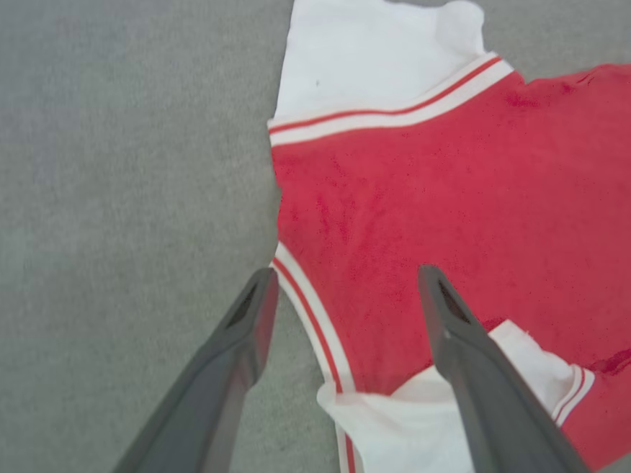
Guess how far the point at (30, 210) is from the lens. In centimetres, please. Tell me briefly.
The camera sees the point at (30, 210) at a depth of 21.7 centimetres.

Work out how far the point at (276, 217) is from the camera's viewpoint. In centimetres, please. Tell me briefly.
The camera sees the point at (276, 217) at a depth of 21.0 centimetres.

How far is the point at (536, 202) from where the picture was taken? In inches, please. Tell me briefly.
The point at (536, 202) has a depth from the camera of 8.3 inches.

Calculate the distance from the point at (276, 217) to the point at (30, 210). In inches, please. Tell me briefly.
Measured point to point, the point at (276, 217) and the point at (30, 210) are 5.6 inches apart.

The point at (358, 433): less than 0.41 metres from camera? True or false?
True

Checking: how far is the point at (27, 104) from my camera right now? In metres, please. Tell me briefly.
The distance between the lens and the point at (27, 104) is 0.230 metres.

